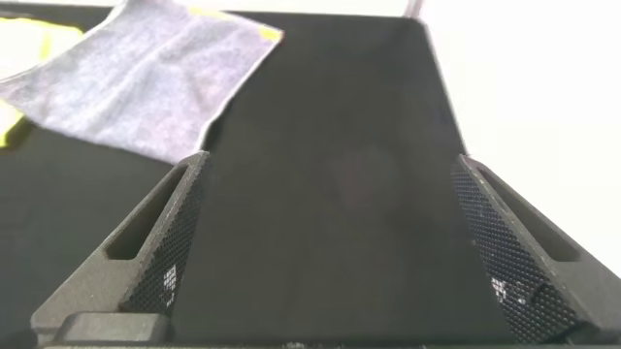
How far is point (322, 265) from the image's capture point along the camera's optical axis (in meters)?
0.36

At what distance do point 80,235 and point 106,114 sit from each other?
0.602 ft

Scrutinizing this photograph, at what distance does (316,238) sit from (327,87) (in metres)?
0.27

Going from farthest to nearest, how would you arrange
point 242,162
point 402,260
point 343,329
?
1. point 242,162
2. point 402,260
3. point 343,329

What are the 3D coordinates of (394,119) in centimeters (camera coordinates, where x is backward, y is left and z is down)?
(-49.0, -13.4, -9.1)

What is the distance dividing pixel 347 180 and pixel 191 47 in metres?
0.36

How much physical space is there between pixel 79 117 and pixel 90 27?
0.23m

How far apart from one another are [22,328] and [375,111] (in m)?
0.50

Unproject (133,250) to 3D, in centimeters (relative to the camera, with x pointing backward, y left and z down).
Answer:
(-8.5, 4.7, 2.0)

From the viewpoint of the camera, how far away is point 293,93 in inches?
20.23

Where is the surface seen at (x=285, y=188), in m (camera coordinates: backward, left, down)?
(-0.416, 0.030, 0.014)

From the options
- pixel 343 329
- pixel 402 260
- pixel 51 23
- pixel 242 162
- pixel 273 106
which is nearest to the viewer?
pixel 343 329

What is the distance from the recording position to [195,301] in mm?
336

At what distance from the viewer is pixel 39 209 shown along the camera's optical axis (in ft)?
1.26

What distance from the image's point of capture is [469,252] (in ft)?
1.23

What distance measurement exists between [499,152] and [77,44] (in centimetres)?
68.4

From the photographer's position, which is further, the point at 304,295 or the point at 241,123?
the point at 241,123

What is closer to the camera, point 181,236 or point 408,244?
point 181,236

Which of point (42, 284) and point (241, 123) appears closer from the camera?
point (42, 284)

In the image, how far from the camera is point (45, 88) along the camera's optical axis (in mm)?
480

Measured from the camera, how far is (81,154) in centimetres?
43.3

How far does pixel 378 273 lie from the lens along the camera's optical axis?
35.9 centimetres

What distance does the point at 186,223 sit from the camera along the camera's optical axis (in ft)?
0.32
